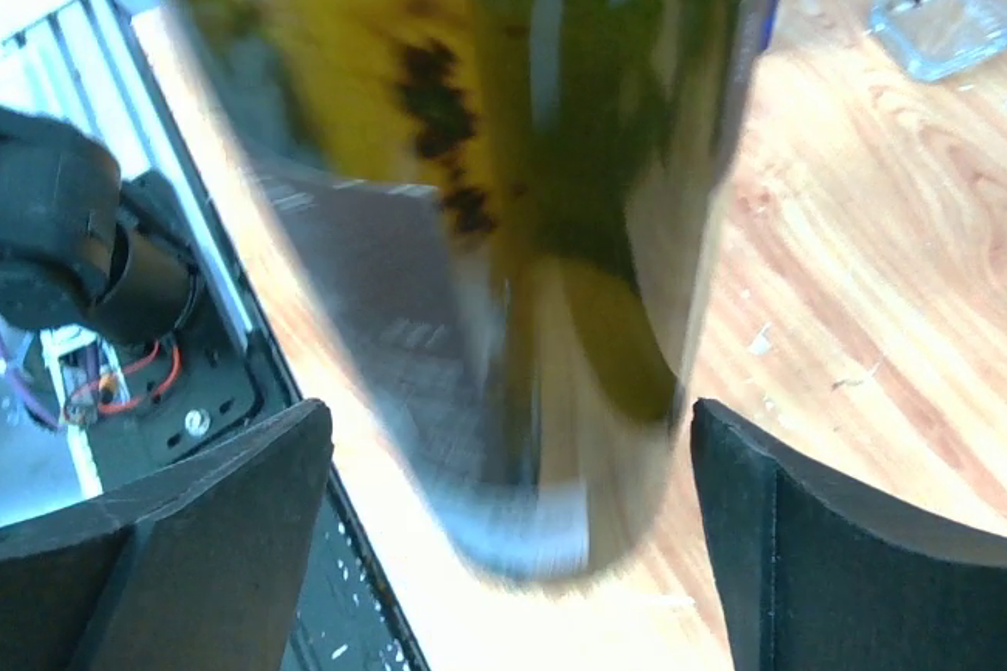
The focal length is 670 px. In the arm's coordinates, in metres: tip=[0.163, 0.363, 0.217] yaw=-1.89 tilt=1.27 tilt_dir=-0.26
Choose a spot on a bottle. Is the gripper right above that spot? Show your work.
Bottle: pixel (955, 8)
Where the gripper would land: (510, 417)
Error right in the picture: about 0.194 m
Error up in the picture: about 0.238 m
Picture right, in the arm's axes = (cos(yaw), sin(yaw)) = (cos(-1.89), sin(-1.89)) = (-0.314, -0.949)
Picture up, in the arm's axes = (-sin(yaw), cos(yaw)) = (0.949, -0.314)
Move = error right * picture right + error up * picture up = 0.194 * (-0.314, -0.949) + 0.238 * (0.949, -0.314) = (0.165, -0.259) m
Goal = tip + move = (0.163, 0.363) + (0.165, -0.259) = (0.328, 0.104) m
Distance to move = sqrt(0.165^2 + (-0.259)^2) = 0.307 m
Lined up (within 0.02 m)? 0.307 >= 0.02, so no
